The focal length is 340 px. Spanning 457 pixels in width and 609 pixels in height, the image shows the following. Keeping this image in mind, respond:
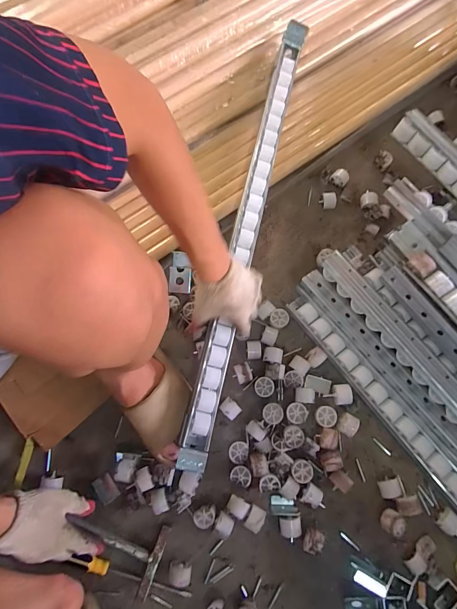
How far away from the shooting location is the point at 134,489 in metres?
0.56

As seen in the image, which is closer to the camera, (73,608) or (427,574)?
(73,608)

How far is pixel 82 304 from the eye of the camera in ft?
0.62

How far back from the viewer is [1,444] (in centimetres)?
59.1

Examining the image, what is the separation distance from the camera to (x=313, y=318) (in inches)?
24.39

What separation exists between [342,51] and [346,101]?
5.06 inches

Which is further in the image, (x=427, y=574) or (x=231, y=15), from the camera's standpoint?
(x=231, y=15)

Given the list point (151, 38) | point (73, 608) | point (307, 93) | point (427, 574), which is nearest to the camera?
point (73, 608)

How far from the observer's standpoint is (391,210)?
0.70 metres

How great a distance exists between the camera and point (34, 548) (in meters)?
0.45

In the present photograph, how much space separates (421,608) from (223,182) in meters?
0.80

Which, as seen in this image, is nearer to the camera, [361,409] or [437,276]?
[437,276]

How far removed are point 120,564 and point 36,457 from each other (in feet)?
0.74

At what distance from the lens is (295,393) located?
1.957 ft

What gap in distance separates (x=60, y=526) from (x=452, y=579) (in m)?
0.60

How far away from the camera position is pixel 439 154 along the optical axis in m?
0.57

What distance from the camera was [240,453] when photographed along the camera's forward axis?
56.8 cm

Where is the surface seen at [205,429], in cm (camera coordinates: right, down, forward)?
(-3.6, 19.7, 52.8)

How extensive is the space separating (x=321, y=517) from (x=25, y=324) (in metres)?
0.58

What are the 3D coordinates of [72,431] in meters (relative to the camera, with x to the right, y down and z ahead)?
(-0.277, 0.226, 0.598)

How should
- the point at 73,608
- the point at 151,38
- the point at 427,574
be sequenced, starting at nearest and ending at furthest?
the point at 73,608 < the point at 427,574 < the point at 151,38

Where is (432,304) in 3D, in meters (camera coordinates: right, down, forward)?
(0.318, 0.000, 0.524)

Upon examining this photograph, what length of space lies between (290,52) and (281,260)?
1.460ft
